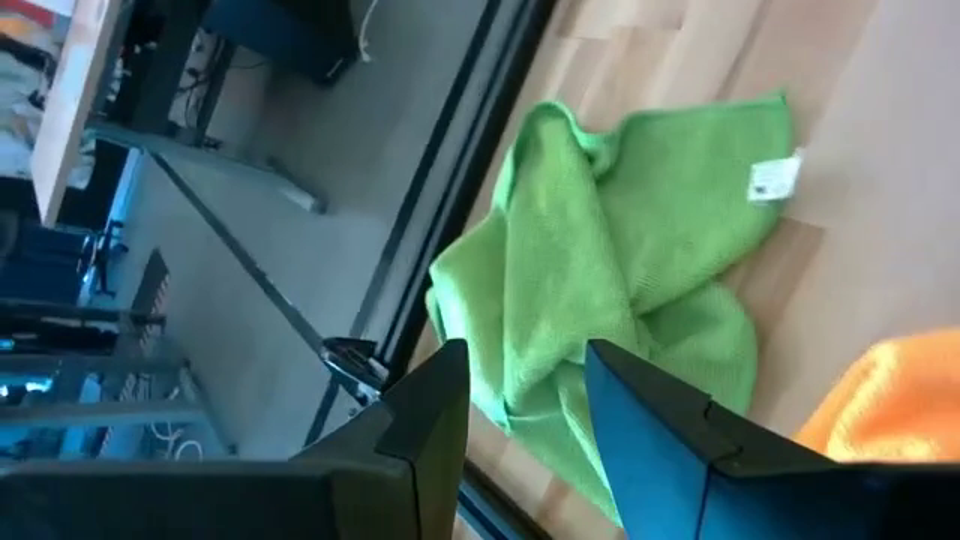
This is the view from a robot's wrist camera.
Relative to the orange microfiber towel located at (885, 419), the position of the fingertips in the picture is higher.
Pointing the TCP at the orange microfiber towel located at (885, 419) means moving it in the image down.
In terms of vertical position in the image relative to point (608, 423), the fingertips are further up.
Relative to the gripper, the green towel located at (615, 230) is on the right.
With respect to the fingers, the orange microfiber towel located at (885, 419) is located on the right.
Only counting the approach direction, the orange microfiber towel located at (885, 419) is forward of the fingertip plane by 2.1 inches.
